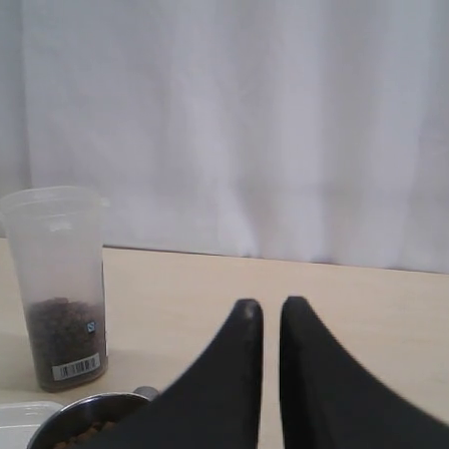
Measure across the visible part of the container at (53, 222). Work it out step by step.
Physical size: about 17.7 cm
Opposite edges: (40, 188), (94, 378)
Size in the image = sqrt((94 - 40)^2 + (378 - 188)^2) = 198 px
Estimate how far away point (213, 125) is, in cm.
62.9
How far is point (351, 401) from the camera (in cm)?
7.2
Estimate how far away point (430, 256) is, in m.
0.67
